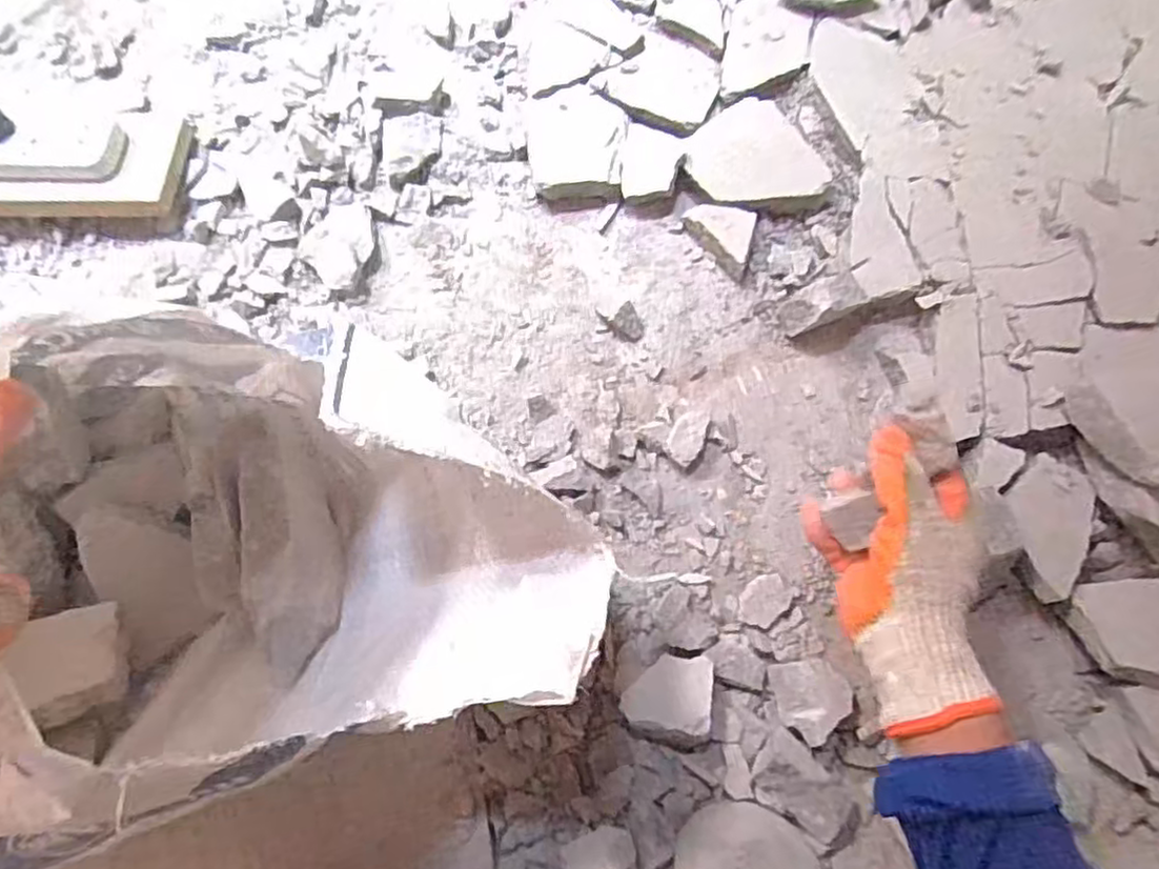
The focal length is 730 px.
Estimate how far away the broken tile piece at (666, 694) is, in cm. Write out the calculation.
Edge pixels: (619, 700), (712, 700)
Actual size ≈ 6.9 cm
Apparent size = 712 - 619 = 93 px
Depth = focal length · actual size / apparent size = 730 · 6.9 / 93 = 54.2 cm
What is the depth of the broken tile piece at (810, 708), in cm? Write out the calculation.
Edge pixels: (813, 657), (813, 748)
Actual size ≈ 6.7 cm
Apparent size = 748 - 657 = 91 px
Depth = focal length · actual size / apparent size = 730 · 6.7 / 91 = 53.7 cm
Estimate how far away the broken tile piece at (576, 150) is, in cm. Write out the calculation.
Edge pixels: (576, 85), (576, 200)
Actual size ≈ 10.3 cm
Apparent size = 200 - 85 = 115 px
Depth = focal length · actual size / apparent size = 730 · 10.3 / 115 = 65.4 cm
